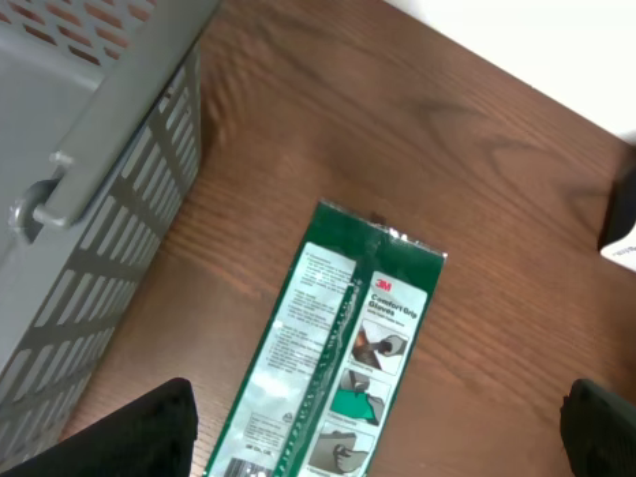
How far is it from the fingertips to the grey basket located at (70, 149)? (Unit: centimeters) Roughly is fine. Number only.
12
What's the distance from my viewpoint to the green packet located at (315, 397)? (Unit: centimeters) Roughly is fine. Number only.
40
side-to-side offset of the green packet located at (315, 397) from fingertips
(Unit: centimeters) Roughly is fine.
5 left
